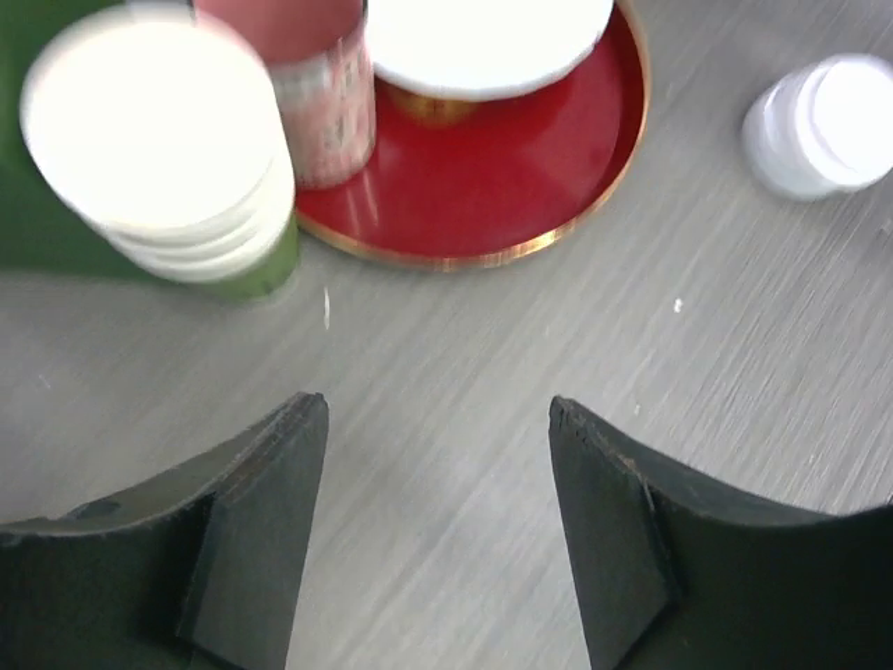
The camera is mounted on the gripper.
the red tray located at <484, 189> sideways correction	Right 31mm
fingers to the red tray located at <484, 189> forward along the tool axis	244mm
